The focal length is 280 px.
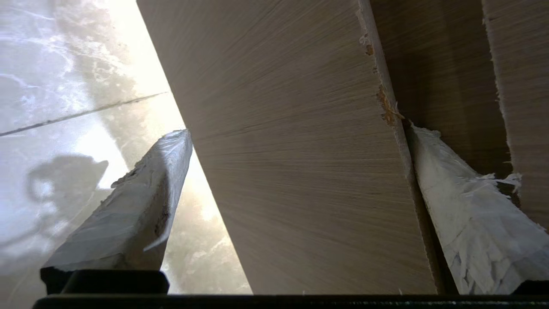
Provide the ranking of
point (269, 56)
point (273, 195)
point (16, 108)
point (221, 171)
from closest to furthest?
point (269, 56), point (273, 195), point (221, 171), point (16, 108)

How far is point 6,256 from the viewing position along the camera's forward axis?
1.180 feet

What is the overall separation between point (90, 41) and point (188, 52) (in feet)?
1.030

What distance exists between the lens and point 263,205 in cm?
20.4

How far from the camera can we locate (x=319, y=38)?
11.8 centimetres

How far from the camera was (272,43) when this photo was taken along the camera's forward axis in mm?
141

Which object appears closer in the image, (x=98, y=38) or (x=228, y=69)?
(x=228, y=69)

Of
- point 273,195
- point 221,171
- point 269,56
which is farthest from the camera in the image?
point 221,171

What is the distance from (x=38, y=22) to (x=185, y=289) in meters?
0.473

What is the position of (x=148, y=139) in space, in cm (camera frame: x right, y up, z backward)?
(-21.3, 2.9, -45.5)

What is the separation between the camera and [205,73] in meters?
0.205

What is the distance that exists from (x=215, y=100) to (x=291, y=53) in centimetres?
9.1

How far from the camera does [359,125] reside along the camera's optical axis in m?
0.118

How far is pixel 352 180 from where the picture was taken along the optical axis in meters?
0.131

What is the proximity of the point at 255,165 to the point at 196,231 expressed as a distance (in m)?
0.345

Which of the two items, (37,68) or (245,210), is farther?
(37,68)

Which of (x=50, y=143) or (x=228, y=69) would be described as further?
(x=50, y=143)

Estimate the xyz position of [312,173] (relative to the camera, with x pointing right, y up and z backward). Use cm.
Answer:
(2.0, -0.9, -15.1)

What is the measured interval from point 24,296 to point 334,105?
490 mm

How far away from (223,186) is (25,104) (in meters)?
0.342

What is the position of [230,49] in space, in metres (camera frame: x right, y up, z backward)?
(-0.029, 0.067, -0.171)

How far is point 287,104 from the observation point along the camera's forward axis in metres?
0.148

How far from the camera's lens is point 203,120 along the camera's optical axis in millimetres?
235
